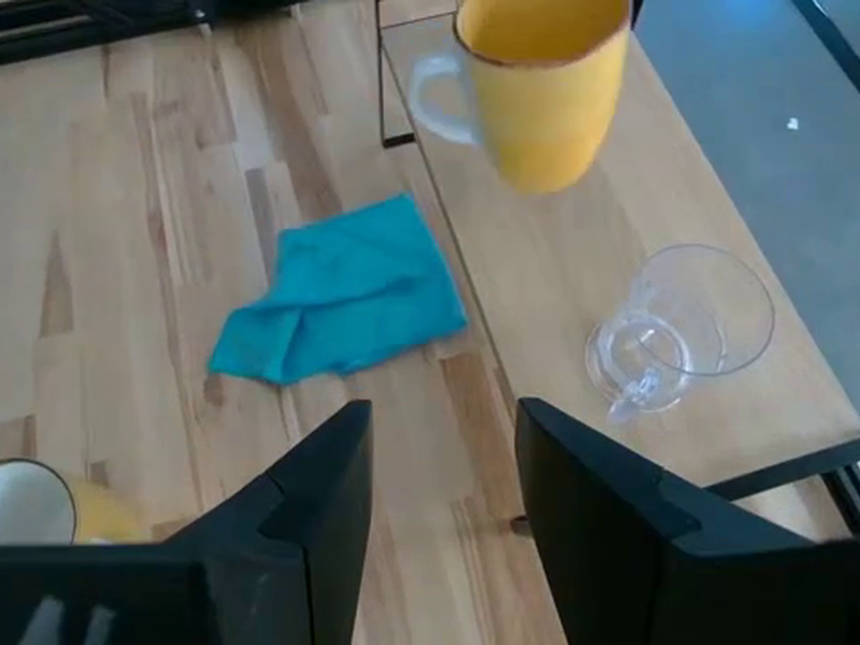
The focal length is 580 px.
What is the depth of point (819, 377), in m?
0.359
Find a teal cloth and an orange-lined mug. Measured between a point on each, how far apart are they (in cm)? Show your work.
Teal cloth: pixel (362, 301), depth ≈ 52.8 cm
Orange-lined mug: pixel (550, 128), depth ≈ 31.6 cm
Offset across the image ≈ 14.4 cm
Depth offset = 52.8 - 31.6 = 21.2 cm
Total distance = √(offset across the image² + depth offset²) = √(14.4² + 21.2²) = 25.6 cm
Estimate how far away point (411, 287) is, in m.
0.536
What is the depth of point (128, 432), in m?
0.500
